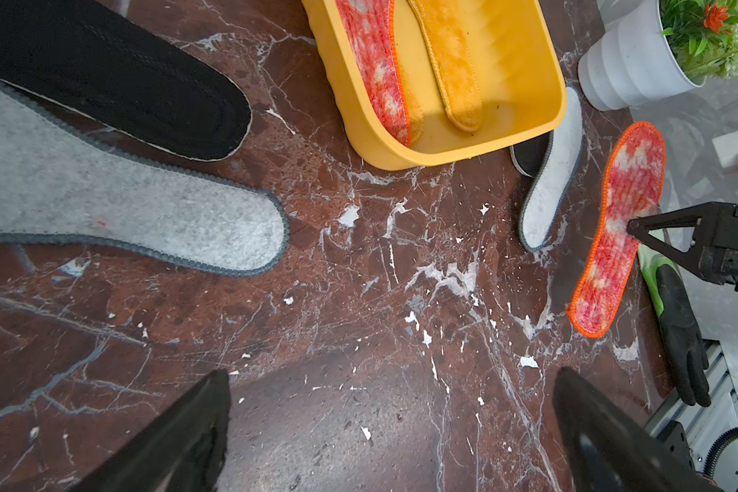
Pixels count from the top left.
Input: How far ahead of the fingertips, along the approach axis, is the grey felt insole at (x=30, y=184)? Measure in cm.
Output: 10.1 cm
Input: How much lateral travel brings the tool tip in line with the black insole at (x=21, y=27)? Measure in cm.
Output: 21.7 cm left
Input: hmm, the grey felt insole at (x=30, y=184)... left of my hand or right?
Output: left
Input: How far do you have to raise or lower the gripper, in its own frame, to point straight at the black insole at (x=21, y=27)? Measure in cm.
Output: 8.9 cm up
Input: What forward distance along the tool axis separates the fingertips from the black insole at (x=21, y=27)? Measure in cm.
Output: 14.8 cm
